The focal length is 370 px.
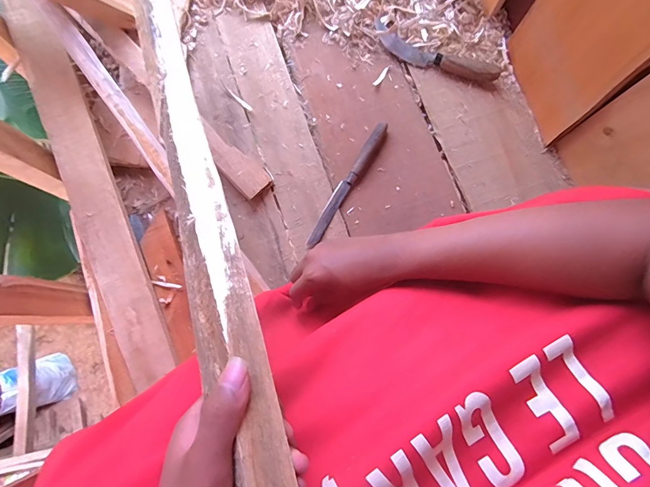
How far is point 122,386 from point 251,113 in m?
0.423

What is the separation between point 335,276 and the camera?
412 millimetres

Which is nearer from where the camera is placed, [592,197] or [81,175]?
[592,197]

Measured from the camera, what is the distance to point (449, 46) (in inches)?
23.26

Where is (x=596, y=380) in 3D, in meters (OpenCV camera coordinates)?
(0.230, 0.116, 0.311)

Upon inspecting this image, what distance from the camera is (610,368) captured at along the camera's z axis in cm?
30.7

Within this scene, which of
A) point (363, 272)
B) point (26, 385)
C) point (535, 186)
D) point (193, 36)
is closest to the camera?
point (363, 272)

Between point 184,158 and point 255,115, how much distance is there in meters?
0.290

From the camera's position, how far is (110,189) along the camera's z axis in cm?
50.6

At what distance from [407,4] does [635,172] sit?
41.3 centimetres

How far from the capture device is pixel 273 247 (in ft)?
1.795

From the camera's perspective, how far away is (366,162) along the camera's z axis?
0.558m

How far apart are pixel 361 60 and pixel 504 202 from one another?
31.8 cm

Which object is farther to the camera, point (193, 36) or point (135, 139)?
point (193, 36)

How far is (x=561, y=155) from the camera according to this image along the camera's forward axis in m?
0.552

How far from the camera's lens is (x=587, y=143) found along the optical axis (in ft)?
1.653

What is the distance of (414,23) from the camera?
0.592m

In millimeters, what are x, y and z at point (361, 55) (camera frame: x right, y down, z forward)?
(59, -304, 603)

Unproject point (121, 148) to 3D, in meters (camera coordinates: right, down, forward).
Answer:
(-0.301, -0.140, 0.558)

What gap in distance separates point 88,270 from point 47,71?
29.3 cm

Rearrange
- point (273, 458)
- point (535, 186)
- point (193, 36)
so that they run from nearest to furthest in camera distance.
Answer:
point (273, 458) → point (535, 186) → point (193, 36)

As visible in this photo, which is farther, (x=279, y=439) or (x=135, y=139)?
(x=135, y=139)

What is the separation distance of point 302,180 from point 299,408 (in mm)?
337
